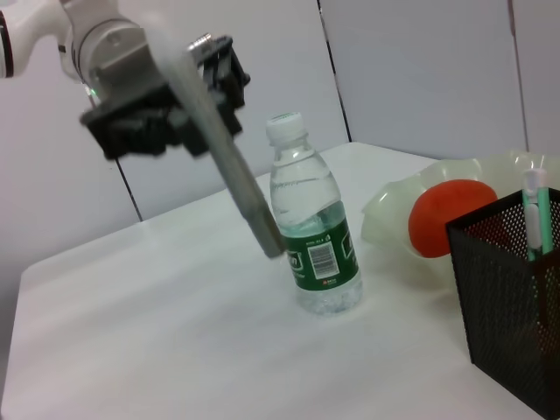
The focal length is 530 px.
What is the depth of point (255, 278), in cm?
57.9
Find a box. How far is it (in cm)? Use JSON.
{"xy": [507, 307], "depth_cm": 30.1}
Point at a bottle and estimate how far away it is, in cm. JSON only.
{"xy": [314, 237], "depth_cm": 43.6}
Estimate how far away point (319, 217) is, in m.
0.433
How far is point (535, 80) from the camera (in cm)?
57.0
